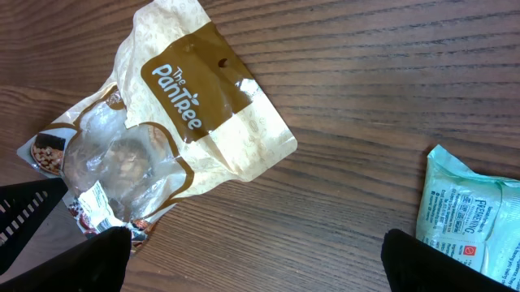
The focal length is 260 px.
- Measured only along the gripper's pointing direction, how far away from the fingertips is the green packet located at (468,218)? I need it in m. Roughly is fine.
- 0.03 m along the approach axis.
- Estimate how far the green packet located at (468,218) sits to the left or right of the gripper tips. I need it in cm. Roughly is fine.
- Something like 10 cm right.
